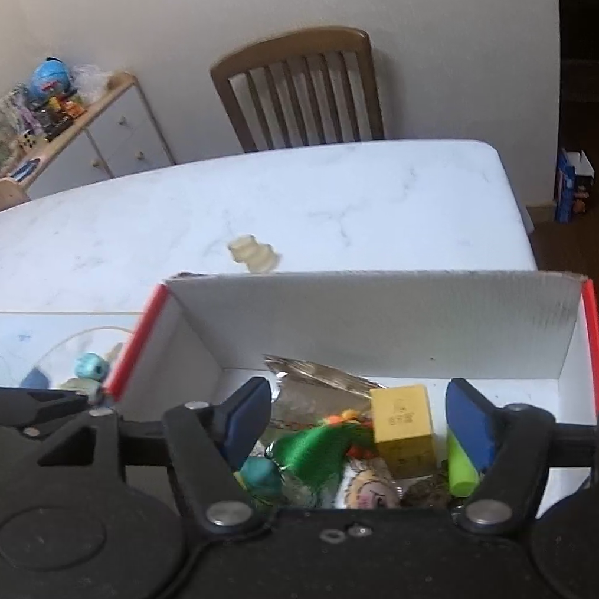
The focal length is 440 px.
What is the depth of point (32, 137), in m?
1.009
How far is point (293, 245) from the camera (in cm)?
46.2
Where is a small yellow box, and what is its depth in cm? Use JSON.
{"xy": [401, 410], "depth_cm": 22.9}
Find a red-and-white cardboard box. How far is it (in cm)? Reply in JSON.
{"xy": [519, 333], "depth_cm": 26.7}
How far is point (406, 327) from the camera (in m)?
0.282
